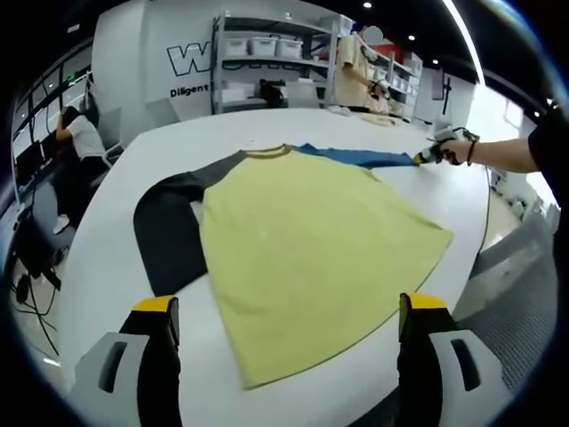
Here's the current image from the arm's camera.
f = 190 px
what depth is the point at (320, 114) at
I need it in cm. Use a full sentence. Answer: In camera coordinates, the point at (320, 114) has a depth of 99.6cm.
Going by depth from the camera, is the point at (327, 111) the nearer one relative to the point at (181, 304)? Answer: Nope
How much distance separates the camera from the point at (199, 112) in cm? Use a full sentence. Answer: The distance between the lens and the point at (199, 112) is 206.7cm.
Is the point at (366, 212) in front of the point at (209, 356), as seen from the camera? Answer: Nope
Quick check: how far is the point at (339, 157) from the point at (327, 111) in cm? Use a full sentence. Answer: In the real scene, the point at (339, 157) and the point at (327, 111) are separated by 90.1cm, point to point.
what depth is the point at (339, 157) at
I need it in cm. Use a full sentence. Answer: The point at (339, 157) has a depth from the camera of 44.3cm.
